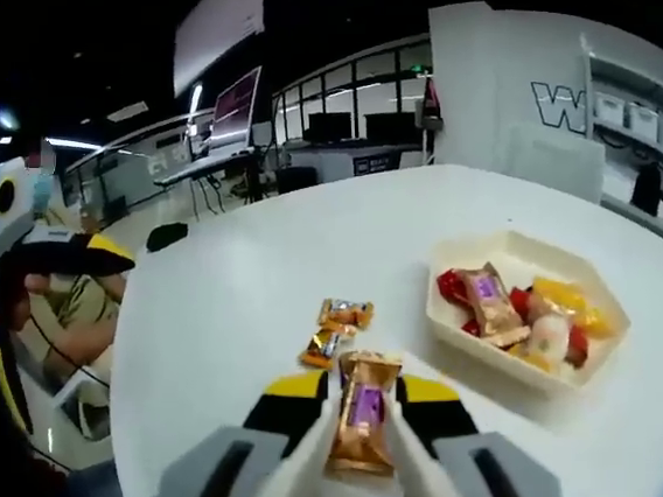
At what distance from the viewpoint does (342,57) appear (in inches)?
134.68

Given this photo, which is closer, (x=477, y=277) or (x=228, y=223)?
(x=477, y=277)

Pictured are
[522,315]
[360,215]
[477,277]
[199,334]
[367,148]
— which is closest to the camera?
[522,315]

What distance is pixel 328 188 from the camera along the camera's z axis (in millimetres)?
622

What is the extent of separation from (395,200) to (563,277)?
1.166ft

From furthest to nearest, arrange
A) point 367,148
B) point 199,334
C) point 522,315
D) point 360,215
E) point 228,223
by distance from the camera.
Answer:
point 367,148
point 228,223
point 360,215
point 199,334
point 522,315

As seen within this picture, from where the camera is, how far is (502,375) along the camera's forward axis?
121 mm

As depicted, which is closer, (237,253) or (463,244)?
(463,244)

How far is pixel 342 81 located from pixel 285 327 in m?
4.765

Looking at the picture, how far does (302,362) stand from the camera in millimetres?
161

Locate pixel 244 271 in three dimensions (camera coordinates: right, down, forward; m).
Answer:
(-0.107, 0.027, 0.286)

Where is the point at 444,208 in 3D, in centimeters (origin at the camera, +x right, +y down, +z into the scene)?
(21.1, -7.8, 42.3)

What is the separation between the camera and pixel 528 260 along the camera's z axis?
22.0 centimetres

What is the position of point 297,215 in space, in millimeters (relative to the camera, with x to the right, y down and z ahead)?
(-64, -62, 449)

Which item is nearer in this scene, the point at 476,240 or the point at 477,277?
the point at 477,277

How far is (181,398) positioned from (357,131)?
4.423 metres

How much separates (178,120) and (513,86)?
6649 mm

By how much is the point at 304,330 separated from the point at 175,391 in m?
0.121

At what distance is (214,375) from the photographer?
0.152 m

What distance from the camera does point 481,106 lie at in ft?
5.716

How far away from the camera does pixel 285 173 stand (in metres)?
2.571

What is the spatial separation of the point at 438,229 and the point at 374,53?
413.0cm

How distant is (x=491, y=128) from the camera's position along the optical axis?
1.771 meters
